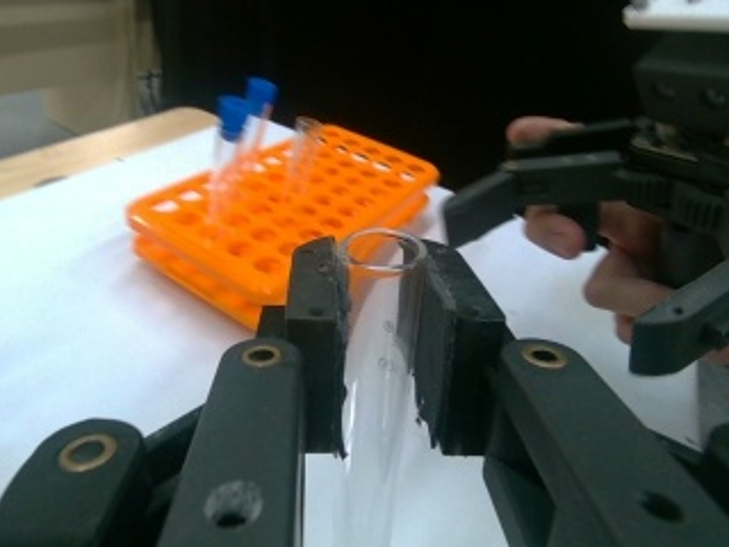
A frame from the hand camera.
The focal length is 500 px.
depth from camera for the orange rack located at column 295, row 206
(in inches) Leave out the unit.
13

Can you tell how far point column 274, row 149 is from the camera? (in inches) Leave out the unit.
16

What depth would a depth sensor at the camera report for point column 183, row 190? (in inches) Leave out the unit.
13

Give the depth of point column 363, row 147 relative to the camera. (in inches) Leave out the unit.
18

